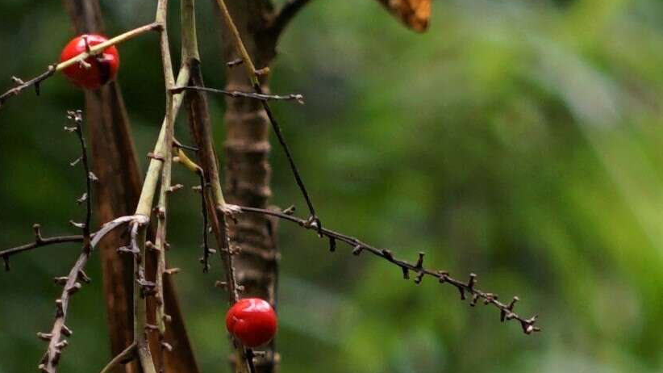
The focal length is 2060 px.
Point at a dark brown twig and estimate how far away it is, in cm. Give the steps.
Position in the image: (400, 263)
Edges: (228, 203), (535, 320)
Size in the image = √((535 - 228)² + (320 - 203)²) = 329 px
True size ≈ 7.1 cm
Distance = focal length · true size / size in the image = 2060 · 7.1 / 329 = 44.5 cm
